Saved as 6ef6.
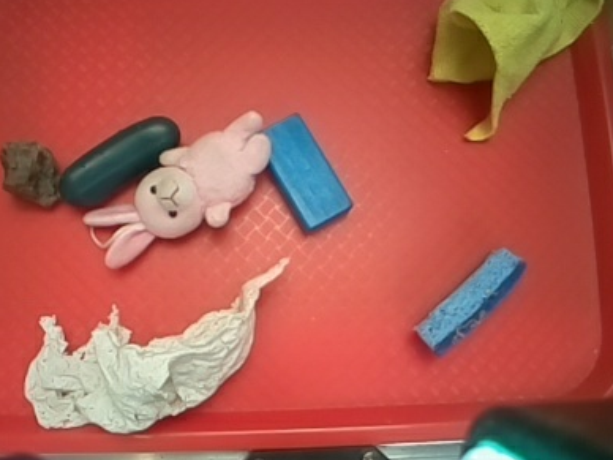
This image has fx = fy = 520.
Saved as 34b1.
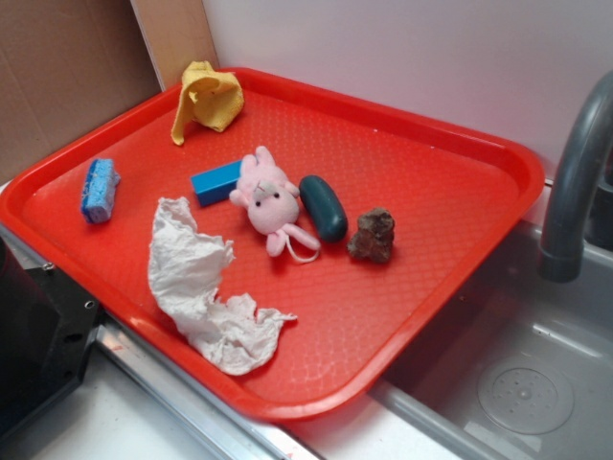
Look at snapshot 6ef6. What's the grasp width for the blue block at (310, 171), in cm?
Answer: 3.1 cm
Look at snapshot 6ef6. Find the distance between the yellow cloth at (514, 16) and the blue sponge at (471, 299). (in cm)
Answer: 14.4 cm
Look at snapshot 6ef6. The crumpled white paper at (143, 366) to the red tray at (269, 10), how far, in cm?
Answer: 22.4 cm
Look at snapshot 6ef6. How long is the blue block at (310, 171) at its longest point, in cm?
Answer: 6.4 cm
